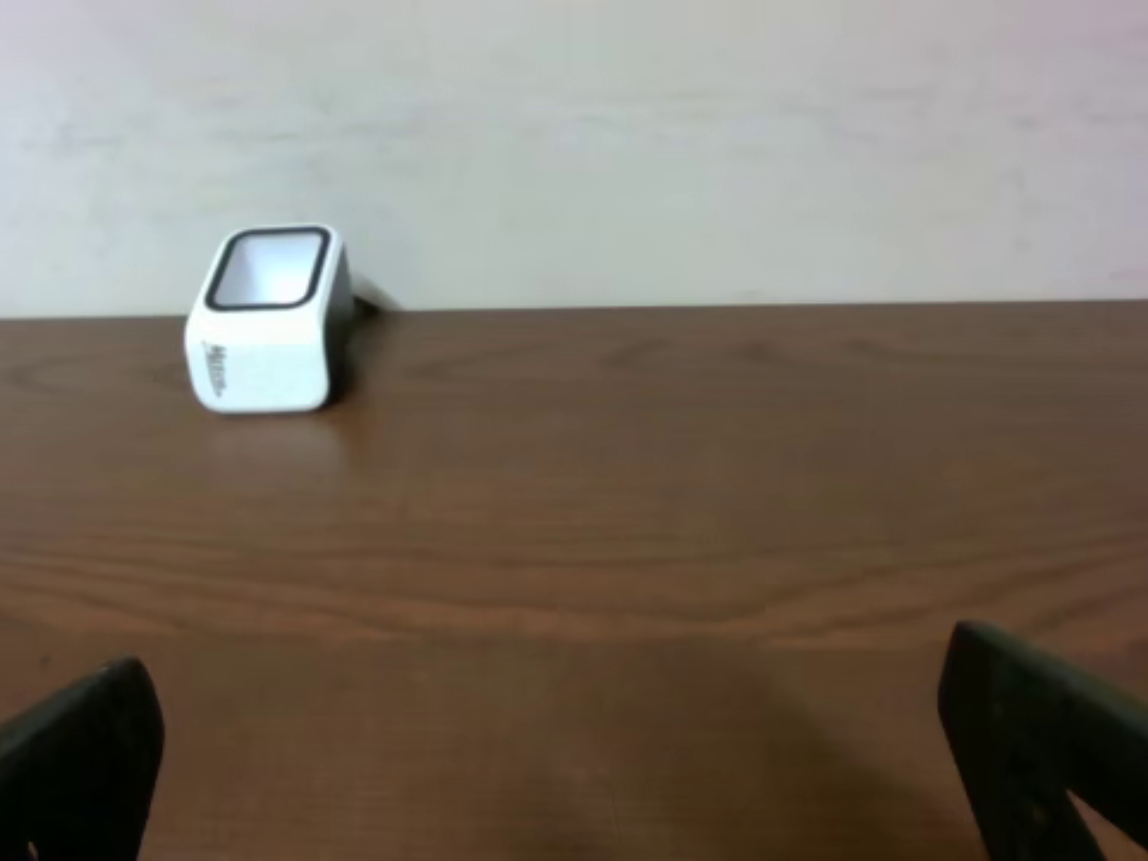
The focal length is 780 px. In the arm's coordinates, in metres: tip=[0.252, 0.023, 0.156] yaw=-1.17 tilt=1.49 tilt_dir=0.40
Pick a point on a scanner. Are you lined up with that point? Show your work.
Scanner: pixel (269, 321)
Spot straight below the gripper: below the picture
Gap right in the picture ~ -0.162 m
Gap up in the picture ~ 0.367 m
Picture right, in the arm's axes = (cos(yaw), sin(yaw)) = (cos(-1.17), sin(-1.17)) = (0.390, -0.921)
Picture up, in the arm's axes = (-sin(yaw), cos(yaw)) = (0.921, 0.390)
Move = gap right * picture right + gap up * picture up = -0.162 * (0.390, -0.921) + 0.367 * (0.921, 0.390) = (0.275, 0.292) m
Goal = tip + move = (0.252, 0.023) + (0.275, 0.292) = (0.527, 0.315) m
Length of the move = sqrt(0.275**2 + 0.292**2) = 0.401 m
Lined up (within 0.02 m)? 0.401 >= 0.02, so no
